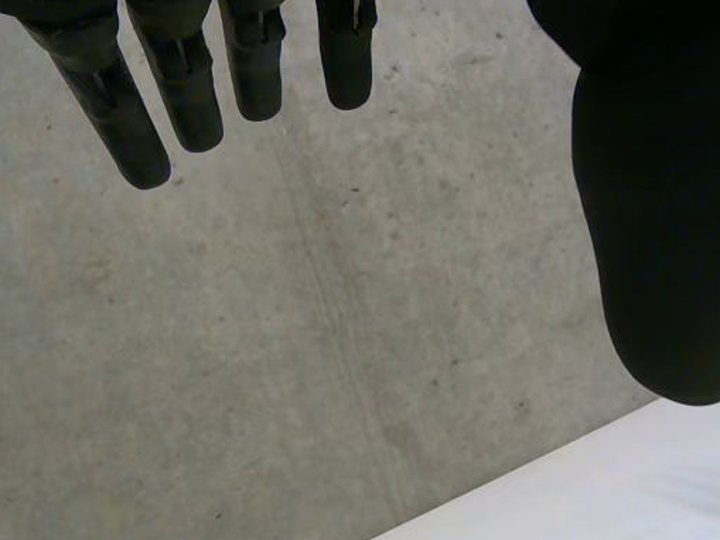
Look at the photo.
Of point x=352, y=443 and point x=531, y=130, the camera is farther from point x=531, y=130.
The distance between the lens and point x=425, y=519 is 67.8 cm.
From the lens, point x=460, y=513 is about 65.7 cm away.
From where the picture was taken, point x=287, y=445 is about 66.0 cm away.
